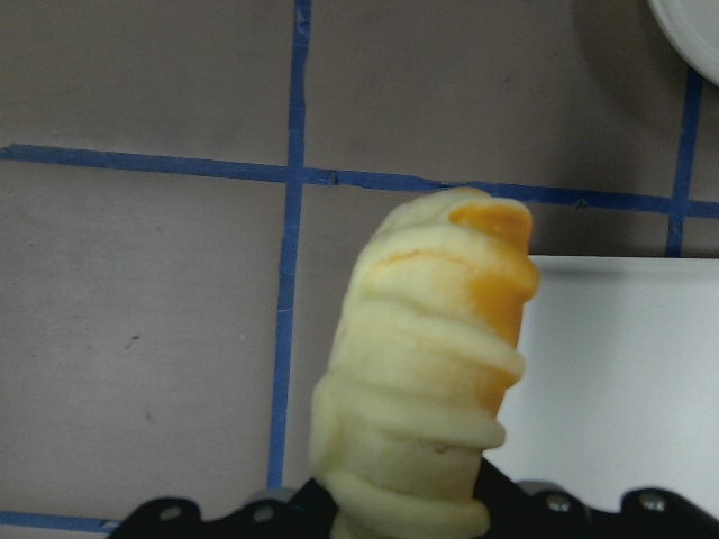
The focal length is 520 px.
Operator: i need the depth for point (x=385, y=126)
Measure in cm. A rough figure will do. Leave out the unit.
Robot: 32
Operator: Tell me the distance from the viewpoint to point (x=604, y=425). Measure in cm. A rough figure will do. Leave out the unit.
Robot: 33
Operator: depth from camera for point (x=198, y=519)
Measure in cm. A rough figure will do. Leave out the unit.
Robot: 11
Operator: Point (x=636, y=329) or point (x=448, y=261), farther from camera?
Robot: point (x=636, y=329)
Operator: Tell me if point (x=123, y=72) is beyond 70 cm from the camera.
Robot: No.
